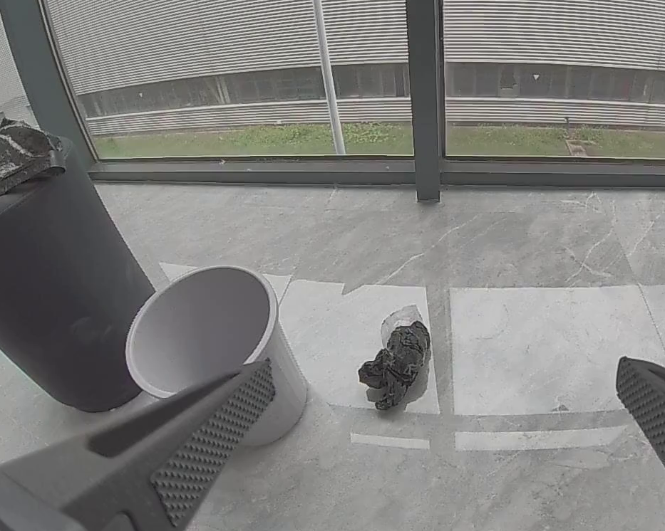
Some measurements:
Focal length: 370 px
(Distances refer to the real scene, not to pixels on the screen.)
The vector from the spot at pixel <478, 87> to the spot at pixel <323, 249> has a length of 24 in.
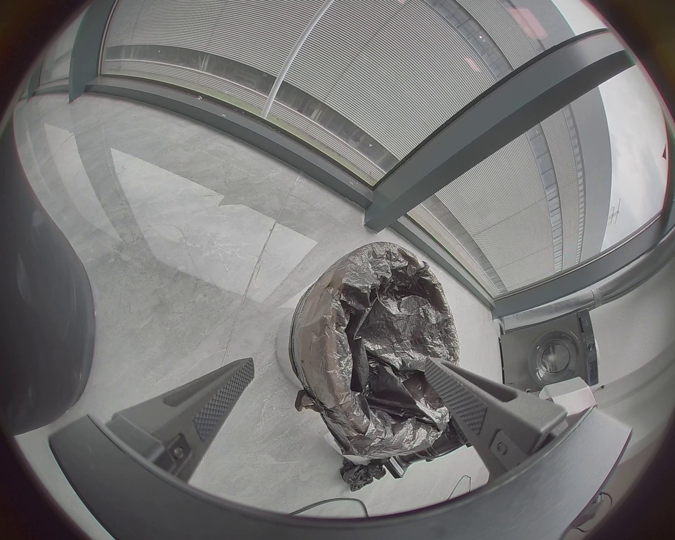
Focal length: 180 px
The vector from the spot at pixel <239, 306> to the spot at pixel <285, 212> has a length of 11 in.
